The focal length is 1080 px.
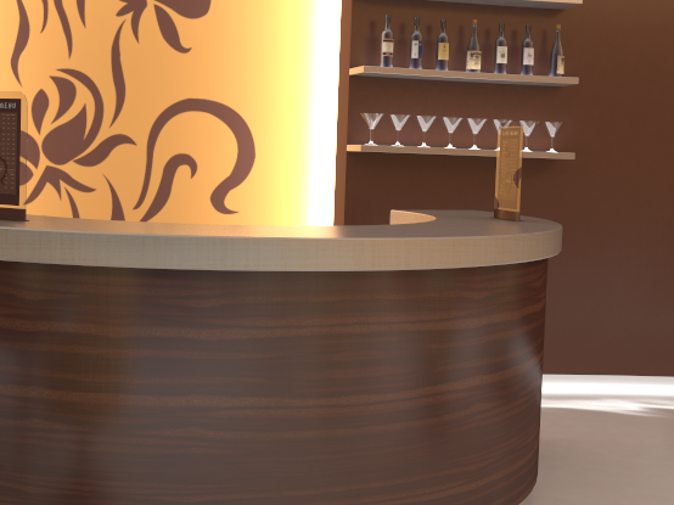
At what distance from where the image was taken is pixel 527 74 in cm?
605

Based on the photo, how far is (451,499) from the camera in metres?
3.62

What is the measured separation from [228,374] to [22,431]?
0.65 meters

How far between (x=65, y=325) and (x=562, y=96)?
3876 millimetres

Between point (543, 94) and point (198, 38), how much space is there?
205 centimetres

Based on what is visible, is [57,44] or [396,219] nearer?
[396,219]

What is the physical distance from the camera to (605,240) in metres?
6.36

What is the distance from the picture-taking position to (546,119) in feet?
20.5

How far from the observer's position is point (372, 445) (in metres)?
3.40

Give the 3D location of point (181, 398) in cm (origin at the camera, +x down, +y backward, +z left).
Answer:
(43, -322, 46)

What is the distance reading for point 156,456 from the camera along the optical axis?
10.6 feet

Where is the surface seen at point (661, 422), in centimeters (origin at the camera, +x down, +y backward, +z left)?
(90, -572, -171)

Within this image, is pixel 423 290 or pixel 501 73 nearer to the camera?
pixel 423 290

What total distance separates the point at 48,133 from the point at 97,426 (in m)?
3.19

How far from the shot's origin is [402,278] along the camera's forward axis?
134 inches

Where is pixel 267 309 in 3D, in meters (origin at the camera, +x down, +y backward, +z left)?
(0.17, -3.23, 0.21)

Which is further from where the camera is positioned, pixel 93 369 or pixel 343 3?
pixel 343 3

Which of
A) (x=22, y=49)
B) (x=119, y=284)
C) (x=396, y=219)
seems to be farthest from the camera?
(x=22, y=49)

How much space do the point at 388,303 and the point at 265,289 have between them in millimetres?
408

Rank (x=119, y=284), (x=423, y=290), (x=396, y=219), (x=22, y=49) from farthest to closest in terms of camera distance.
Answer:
(x=22, y=49) > (x=396, y=219) > (x=423, y=290) > (x=119, y=284)

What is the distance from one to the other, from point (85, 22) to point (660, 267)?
11.9 ft

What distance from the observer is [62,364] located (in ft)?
10.6

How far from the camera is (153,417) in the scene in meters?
3.22
